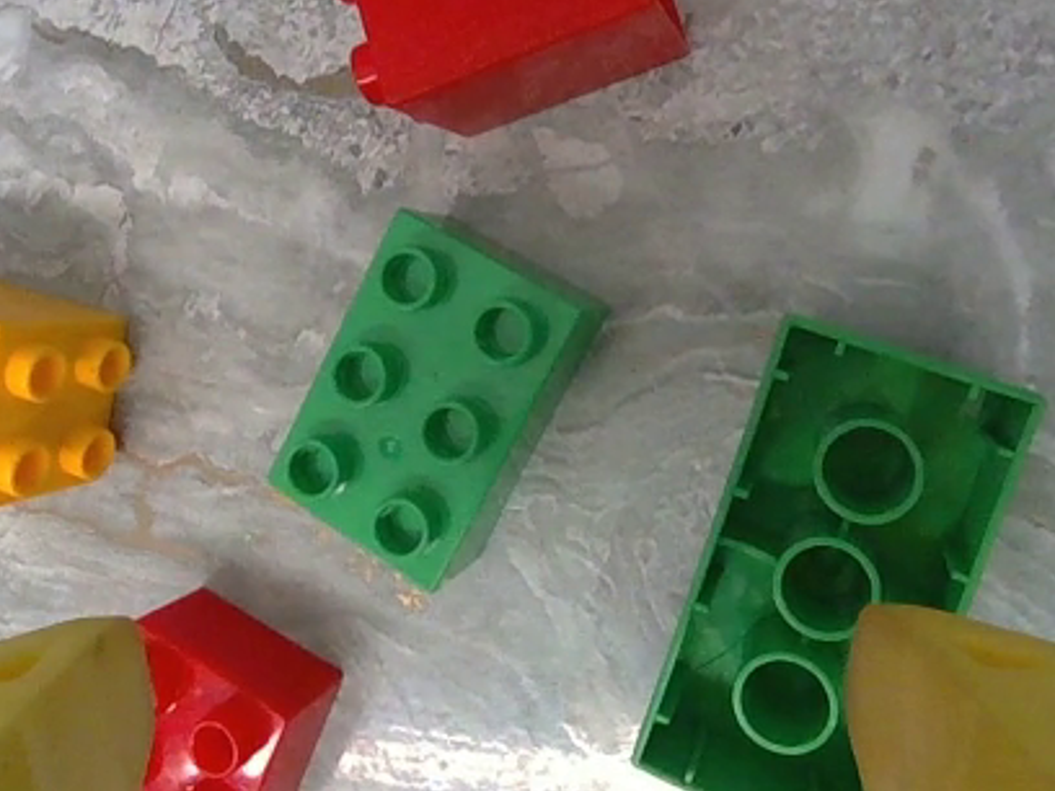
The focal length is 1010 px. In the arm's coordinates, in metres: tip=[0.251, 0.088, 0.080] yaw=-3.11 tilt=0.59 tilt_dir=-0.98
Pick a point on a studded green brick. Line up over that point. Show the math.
Studded green brick: pixel (438, 396)
Going straight down, the gripper lands at: (643, 527)
Error right in the picture: about -0.025 m
Error up in the picture: about 0.021 m
Picture right, in the arm's axes = (cos(yaw), sin(yaw)) = (cos(-3.11), sin(-3.11)) = (-1.000, -0.032)
Picture up, in the arm's axes = (-sin(yaw), cos(yaw)) = (0.032, -1.000)
Move = error right * picture right + error up * picture up = -0.025 * (-1.000, -0.032) + 0.021 * (0.032, -1.000) = (0.026, -0.020) m
Target = tip + move = (0.251, 0.088) + (0.026, -0.020) = (0.277, 0.068) m
Length of the move = sqrt(0.026^2 + (-0.020)^2) = 0.033 m
Lined up already (within 0.02 m)? 0.033 >= 0.02, so no
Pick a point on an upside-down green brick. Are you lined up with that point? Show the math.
Upside-down green brick: pixel (836, 593)
Going straight down, the gripper lands at: (643, 527)
Error right in the picture: about 0.029 m
Error up in the picture: about -0.005 m
Picture right, in the arm's axes = (cos(yaw), sin(yaw)) = (cos(-3.11), sin(-3.11)) = (-1.000, -0.032)
Picture up, in the arm's axes = (-sin(yaw), cos(yaw)) = (0.032, -1.000)
Move = error right * picture right + error up * picture up = 0.029 * (-1.000, -0.032) + (-0.005) * (0.032, -1.000) = (-0.029, 0.004) m
Target = tip + move = (0.251, 0.088) + (-0.029, 0.004) = (0.222, 0.092) m
Length of the move = sqrt((-0.029)^2 + 0.004^2) = 0.029 m
Lined up (within 0.02 m)? 0.029 >= 0.02, so no
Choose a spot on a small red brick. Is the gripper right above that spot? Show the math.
Small red brick: pixel (234, 725)
Going straight down, the gripper lands at: (643, 527)
Error right in the picture: about -0.059 m
Error up in the picture: about -0.030 m
Picture right, in the arm's axes = (cos(yaw), sin(yaw)) = (cos(-3.11), sin(-3.11)) = (-1.000, -0.032)
Picture up, in the arm's axes = (-sin(yaw), cos(yaw)) = (0.032, -1.000)
Move = error right * picture right + error up * picture up = -0.059 * (-1.000, -0.032) + (-0.030) * (0.032, -1.000) = (0.058, 0.032) m
Target = tip + move = (0.251, 0.088) + (0.058, 0.032) = (0.309, 0.120) m
Length of the move = sqrt(0.058^2 + 0.032^2) = 0.066 m
Lined up (within 0.02 m)? 0.066 >= 0.02, so no
